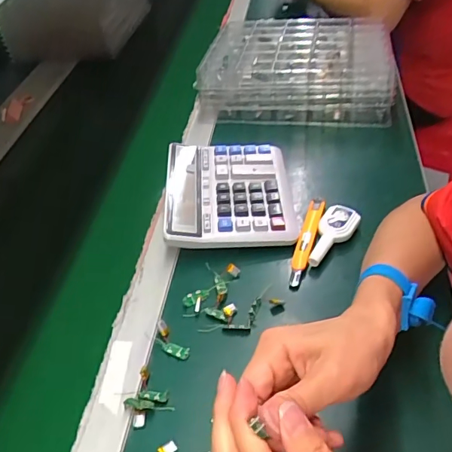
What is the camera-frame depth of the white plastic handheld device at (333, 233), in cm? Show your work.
Edges: (348, 207), (311, 267)
Physical size across the line of sight ≈ 8.2 cm
Size in pixels = √((348 − 311)² + (267 − 207)²) = 70 px
Focal length ≈ 470 px
Distance from the camera = focal length × physical size / size in pixels = 470 × 8.2 / 70 = 55.1 cm
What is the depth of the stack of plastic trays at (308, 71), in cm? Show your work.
Edges: (195, 71), (396, 71)
Physical size across the line of sight ≈ 34.3 cm
Size in pixels = 396 − 195 = 201 px
Distance from the camera = focal length × physical size / size in pixels = 470 × 34.3 / 201 = 80.2 cm
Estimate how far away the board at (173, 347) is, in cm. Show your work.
Edges: (157, 324), (188, 357)
Physical size across the line of sight ≈ 4.6 cm
Size in pixels = √((188 − 157)² + (357 − 324)²) = 45 px
Distance from the camera = focal length × physical size / size in pixels = 470 × 4.6 / 45 = 48.0 cm
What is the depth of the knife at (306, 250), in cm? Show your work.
Edges: (319, 199), (291, 288)
Physical size across the line of sight ≈ 10.9 cm
Size in pixels = √((319 − 291)² + (288 − 199)²) = 93 px
Distance from the camera = focal length × physical size / size in pixels = 470 × 10.9 / 93 = 55.1 cm
